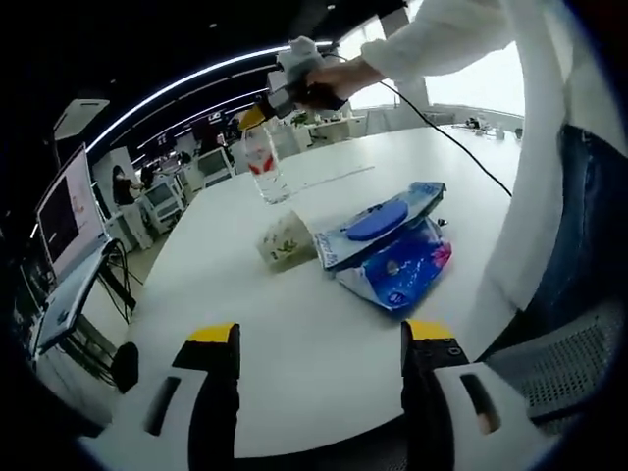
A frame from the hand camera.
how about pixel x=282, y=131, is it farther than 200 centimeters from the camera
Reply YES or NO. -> NO
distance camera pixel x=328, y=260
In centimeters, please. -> Its depth is about 28.7 centimeters.
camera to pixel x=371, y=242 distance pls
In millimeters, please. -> That's 272 millimeters.
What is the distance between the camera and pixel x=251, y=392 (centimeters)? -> The camera is 16.2 centimeters from pixel x=251, y=392.
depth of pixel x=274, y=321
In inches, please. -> About 9.5 inches from the camera.
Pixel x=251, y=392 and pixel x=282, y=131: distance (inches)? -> The distance is about 55.5 inches.
